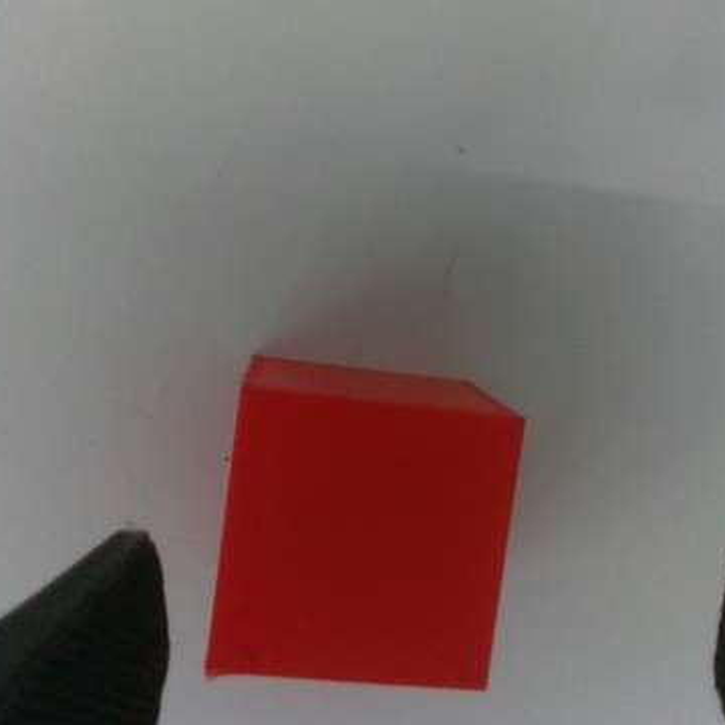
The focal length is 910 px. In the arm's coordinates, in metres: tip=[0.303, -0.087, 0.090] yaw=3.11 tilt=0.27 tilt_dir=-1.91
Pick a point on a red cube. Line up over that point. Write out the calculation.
Red cube: pixel (363, 518)
Spot straight below the gripper: (420, 533)
Gap right in the image ≈ -0.009 m
Gap up in the image ≈ 0.003 m
Image right, in the arm's axes = (cos(yaw), sin(yaw)) = (cos(3.11), sin(3.11)) = (-1.000, 0.032)
Image up, in the arm's axes = (-sin(yaw), cos(yaw)) = (-0.032, -1.000)
Move = gap right × image right + gap up × image up = -0.009 × (-1.000, 0.032) + 0.003 × (-0.032, -1.000) = (0.009, -0.003) m
Goal = tip + move = (0.303, -0.087) + (0.009, -0.003) = (0.312, -0.090) m
Distance to move = √(0.009² + (-0.003)²) = 0.009 m
Lined up before the move (within 0.02 m)? 0.009 < 0.02, so yes
